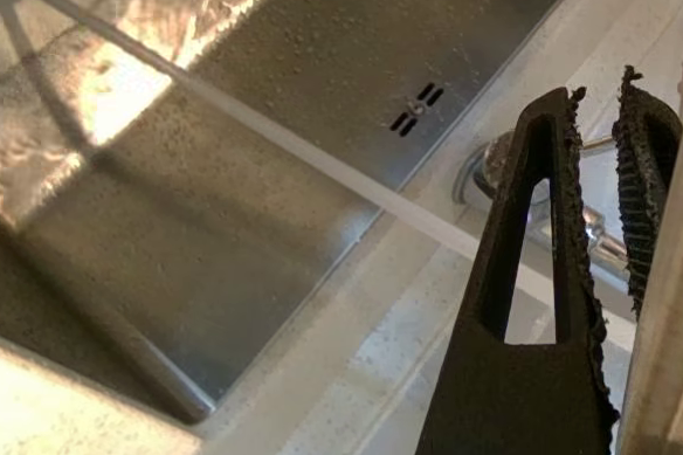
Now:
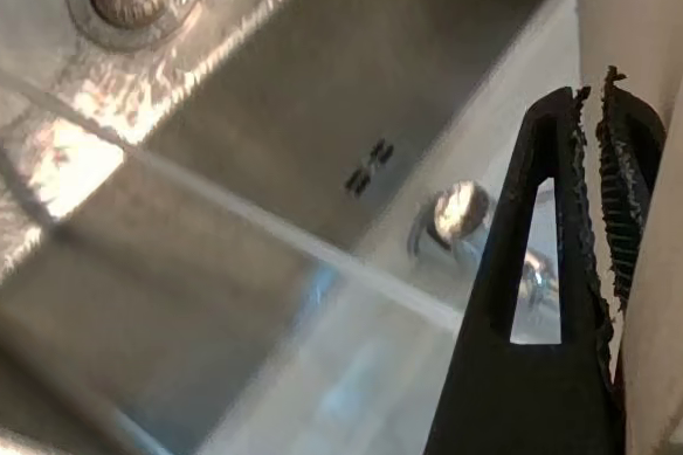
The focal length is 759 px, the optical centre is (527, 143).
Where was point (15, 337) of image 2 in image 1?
[53, 263]
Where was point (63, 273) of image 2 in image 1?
[102, 200]
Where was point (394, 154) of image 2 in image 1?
[442, 99]
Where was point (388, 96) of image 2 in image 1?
[438, 37]
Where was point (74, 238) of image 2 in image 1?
[113, 165]
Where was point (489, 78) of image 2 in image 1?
[544, 24]
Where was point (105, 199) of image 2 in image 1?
[146, 127]
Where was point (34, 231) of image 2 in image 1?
[74, 155]
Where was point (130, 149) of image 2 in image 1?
[176, 77]
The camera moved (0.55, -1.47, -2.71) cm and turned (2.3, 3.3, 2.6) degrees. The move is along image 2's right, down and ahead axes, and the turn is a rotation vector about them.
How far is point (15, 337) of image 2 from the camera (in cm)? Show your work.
Match in image 1: (53, 263)
Lens distortion: small
With the camera's turn undone = (53, 263) rotated by (-2.3, -3.3, -2.6) degrees = (-7, 323)
Shift in x = -7 - 15 = -22 px
Pixels from centre = -7 - 527 = -534 px
Depth = (focal length * move right - pixels from centre * move ahead) / shift = (759 * 0.55 - (-534) * (-2.71)) / (-22) = (417.45 - 1447.14) / (-22) = -1029.69 / (-22) = 46.8 cm
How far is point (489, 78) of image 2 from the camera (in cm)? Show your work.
Match in image 1: (544, 24)
Lens distortion: small
With the camera's turn undone = (544, 24) rotated by (-2.3, -3.3, -2.6) degrees = (496, 55)
Shift in y = 55 - 78 = -23 px
Pixels from centre = 55 - 143 = -88 px
Depth = (focal length * move down - pixels from centre * move ahead) / shift = (759 * (-1.47) - (-88) * (-2.71)) / (-23) = (-1115.73 - 238.48) / (-23) = -1354.21 / (-23) = 58.9 cm
